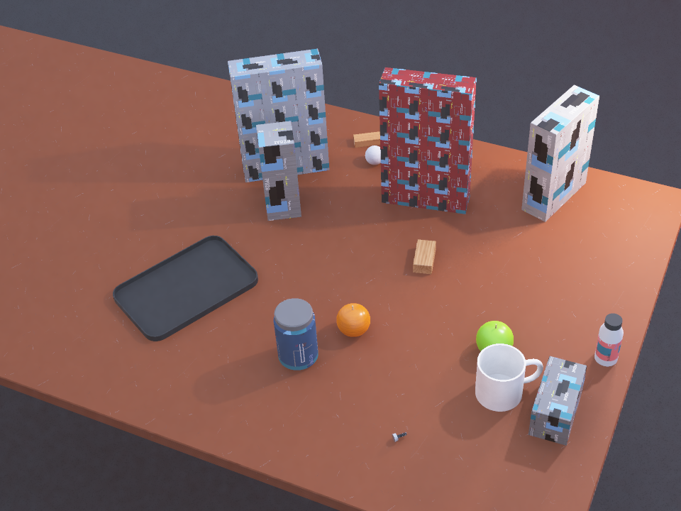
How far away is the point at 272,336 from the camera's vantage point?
80.76 inches

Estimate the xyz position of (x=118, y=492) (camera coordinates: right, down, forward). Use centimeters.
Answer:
(-57.8, 61.7, 280.6)

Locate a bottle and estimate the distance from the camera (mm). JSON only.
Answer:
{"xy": [609, 341], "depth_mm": 1914}

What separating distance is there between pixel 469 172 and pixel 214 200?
55.3 cm

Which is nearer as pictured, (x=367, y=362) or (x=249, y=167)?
(x=367, y=362)

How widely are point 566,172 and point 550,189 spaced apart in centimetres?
5.9

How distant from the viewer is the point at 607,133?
373.7cm

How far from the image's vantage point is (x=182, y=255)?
221.1 centimetres

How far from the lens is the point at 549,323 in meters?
2.043

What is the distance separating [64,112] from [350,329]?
100.5 cm

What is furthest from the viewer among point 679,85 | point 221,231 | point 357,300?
point 679,85

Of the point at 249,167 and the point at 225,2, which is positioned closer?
the point at 249,167

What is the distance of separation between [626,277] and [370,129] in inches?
27.34

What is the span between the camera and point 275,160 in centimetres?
216.1

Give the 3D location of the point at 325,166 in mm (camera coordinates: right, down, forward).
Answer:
(-34, -196, 2371)

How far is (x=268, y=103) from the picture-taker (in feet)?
7.300

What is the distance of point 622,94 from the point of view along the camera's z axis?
153.01 inches

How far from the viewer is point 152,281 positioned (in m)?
2.162
